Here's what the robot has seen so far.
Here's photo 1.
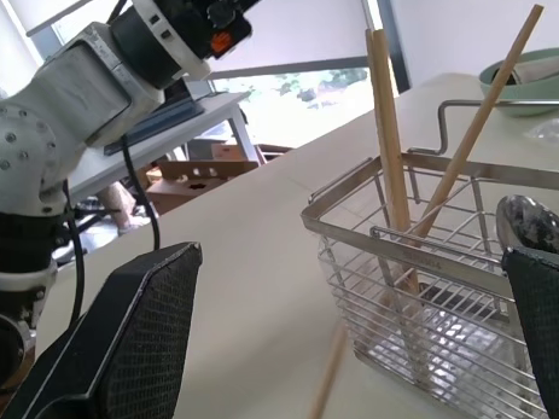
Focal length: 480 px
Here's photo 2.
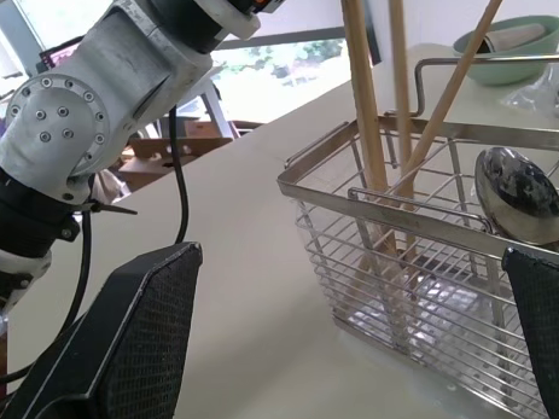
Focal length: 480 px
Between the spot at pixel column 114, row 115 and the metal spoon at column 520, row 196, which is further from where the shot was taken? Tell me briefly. Probably the spot at pixel column 114, row 115.
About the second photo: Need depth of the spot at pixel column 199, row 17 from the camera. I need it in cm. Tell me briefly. Depth: 24.2cm.
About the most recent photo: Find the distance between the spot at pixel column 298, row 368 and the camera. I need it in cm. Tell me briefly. Its depth is about 35.1cm.
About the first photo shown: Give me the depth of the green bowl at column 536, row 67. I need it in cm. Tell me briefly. 67.0cm from the camera.
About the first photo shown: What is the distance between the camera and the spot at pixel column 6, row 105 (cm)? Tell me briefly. Looks like 26.3cm.
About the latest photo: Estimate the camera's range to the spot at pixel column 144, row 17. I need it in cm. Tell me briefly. Its depth is about 24.0cm.
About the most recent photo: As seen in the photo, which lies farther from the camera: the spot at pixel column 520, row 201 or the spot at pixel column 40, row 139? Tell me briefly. The spot at pixel column 40, row 139 is further away.
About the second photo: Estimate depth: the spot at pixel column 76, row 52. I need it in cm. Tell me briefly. Maybe 24.8cm.
